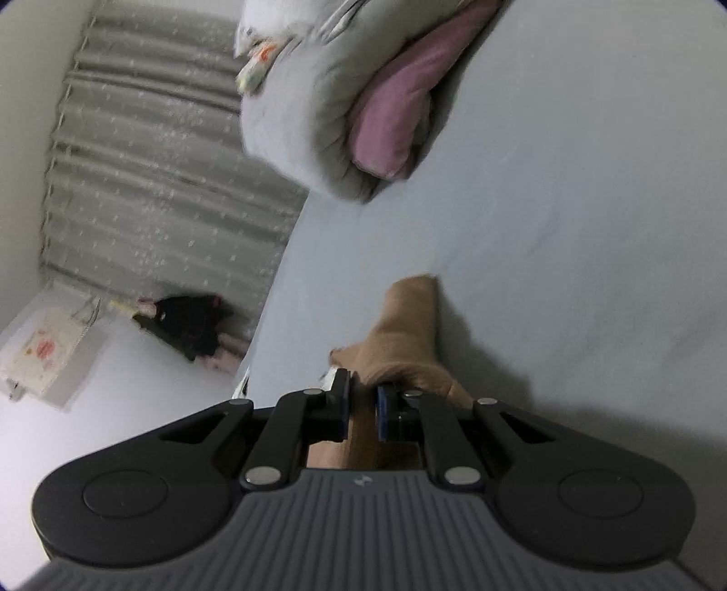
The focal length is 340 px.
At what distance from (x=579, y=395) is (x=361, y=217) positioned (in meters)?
0.42

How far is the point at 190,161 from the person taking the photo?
200.1cm

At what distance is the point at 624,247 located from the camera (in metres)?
0.11

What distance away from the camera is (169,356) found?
8.147 ft

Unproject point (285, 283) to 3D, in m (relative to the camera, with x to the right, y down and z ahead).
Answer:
(-0.262, -0.041, 1.071)

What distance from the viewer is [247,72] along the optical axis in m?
0.43

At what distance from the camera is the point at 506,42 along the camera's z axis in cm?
22.7

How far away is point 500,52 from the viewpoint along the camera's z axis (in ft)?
0.77

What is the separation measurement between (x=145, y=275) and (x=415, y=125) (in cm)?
281.8

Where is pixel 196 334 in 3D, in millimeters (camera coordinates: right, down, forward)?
(-1331, 304, 2410)

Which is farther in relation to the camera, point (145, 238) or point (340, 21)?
point (145, 238)

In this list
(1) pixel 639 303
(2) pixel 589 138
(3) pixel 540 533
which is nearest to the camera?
(3) pixel 540 533

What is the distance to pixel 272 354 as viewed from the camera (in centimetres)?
87.8

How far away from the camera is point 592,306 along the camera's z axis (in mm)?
118

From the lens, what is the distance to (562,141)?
15.3 cm

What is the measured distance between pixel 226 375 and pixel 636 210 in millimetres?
3005

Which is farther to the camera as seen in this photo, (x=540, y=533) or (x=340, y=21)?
(x=340, y=21)

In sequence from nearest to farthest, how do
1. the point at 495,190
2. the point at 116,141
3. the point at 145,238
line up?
the point at 495,190 → the point at 116,141 → the point at 145,238

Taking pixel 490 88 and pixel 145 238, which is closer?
pixel 490 88

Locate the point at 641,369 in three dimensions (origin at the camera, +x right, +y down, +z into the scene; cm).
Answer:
(9.8, 2.6, 8.9)

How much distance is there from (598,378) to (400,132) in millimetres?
301

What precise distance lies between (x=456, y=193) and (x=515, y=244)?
3.73 inches

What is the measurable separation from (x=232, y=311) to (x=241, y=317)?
0.09 metres
